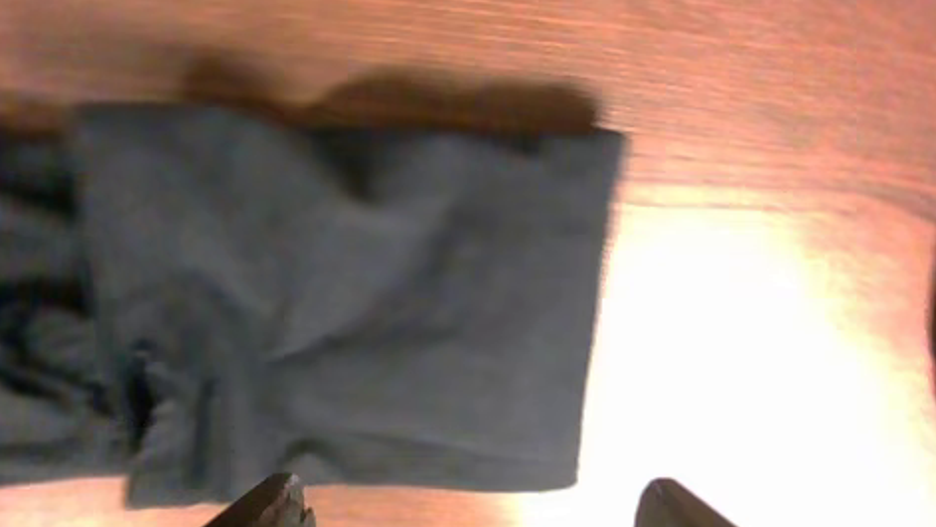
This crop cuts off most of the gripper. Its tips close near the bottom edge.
Where does the dark cloth near (189, 297) sit laterally compared with the fingertips? Round it.
Answer: Left by 4 in.
Tell me the along-axis distance from the gripper's tips to the dark cloth near (189, 297). Round it.
Answer: 5 in.
